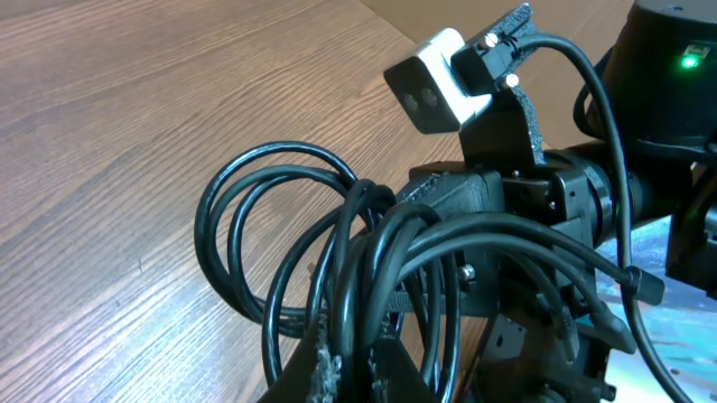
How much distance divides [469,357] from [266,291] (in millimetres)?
262

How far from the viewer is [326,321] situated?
0.09 meters

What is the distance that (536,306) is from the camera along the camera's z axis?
0.490 ft

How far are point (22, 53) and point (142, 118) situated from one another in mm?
162

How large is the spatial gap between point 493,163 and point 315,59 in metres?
0.54

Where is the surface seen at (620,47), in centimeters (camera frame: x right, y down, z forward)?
(12.2, -7.2, 16.8)

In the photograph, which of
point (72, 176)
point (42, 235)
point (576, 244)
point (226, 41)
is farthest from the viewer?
point (226, 41)

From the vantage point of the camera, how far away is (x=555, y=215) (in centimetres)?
15.4

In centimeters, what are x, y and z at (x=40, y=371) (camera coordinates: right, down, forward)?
(-27.0, 14.3, 30.5)

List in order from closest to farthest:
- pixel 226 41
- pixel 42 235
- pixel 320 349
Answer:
1. pixel 320 349
2. pixel 42 235
3. pixel 226 41

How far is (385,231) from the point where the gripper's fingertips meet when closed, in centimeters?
2.7

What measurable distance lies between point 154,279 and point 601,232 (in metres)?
0.39

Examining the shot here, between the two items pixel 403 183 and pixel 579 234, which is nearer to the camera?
pixel 579 234

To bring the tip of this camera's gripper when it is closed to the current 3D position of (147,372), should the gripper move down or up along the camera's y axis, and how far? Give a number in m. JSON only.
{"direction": "down", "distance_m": 0.122}

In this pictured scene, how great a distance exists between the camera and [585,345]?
1.016 feet

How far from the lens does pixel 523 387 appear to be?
0.31 metres

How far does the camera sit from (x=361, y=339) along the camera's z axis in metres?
0.08

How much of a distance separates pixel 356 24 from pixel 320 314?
2.521 ft

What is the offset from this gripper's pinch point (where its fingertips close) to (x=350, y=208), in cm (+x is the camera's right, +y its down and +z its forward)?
(-0.2, -3.1, 2.6)

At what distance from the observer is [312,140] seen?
543 mm

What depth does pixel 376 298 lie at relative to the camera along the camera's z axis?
0.288 ft

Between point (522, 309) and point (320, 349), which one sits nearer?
point (320, 349)

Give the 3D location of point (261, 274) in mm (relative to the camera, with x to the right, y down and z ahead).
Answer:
(-111, 83, 413)

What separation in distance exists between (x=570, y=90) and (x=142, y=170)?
0.72m

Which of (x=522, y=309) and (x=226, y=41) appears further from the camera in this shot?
(x=226, y=41)

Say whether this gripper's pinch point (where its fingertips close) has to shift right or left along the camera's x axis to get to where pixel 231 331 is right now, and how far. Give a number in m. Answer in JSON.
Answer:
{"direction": "left", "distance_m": 0.131}

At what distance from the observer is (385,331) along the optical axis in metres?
0.08
